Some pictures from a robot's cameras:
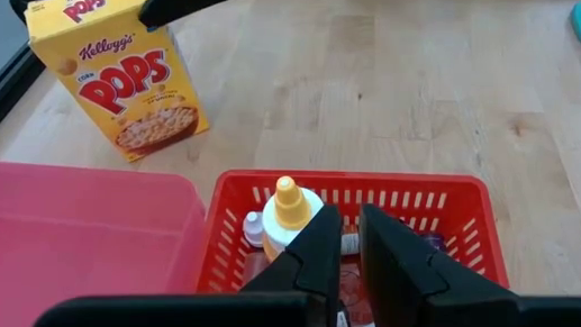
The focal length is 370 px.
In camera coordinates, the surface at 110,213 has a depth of 26 cm.
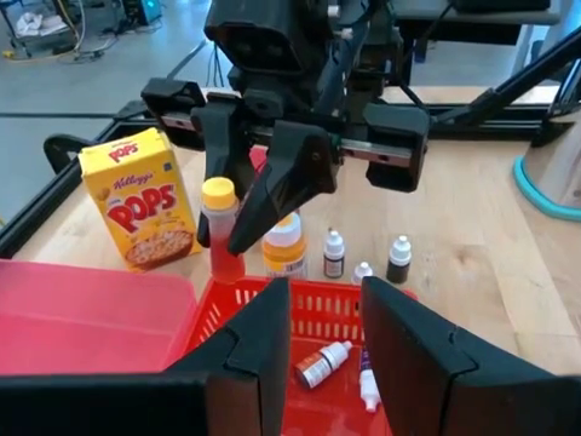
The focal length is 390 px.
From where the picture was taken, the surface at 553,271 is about 35 cm away.
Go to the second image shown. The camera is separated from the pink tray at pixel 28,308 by 34 cm.
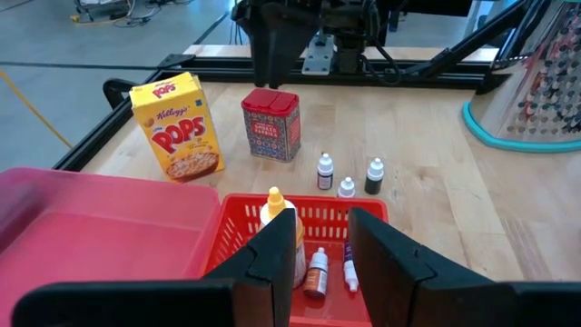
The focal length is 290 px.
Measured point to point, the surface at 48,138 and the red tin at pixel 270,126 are 221 cm apart.
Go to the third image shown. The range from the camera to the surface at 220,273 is 6 cm.
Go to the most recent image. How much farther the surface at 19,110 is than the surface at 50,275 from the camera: 188 cm.
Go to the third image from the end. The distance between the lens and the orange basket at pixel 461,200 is 20 cm.
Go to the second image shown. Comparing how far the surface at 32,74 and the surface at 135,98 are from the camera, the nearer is the surface at 135,98.
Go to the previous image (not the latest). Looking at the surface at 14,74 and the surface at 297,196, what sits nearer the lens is the surface at 297,196.
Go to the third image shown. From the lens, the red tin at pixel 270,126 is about 36 cm away.
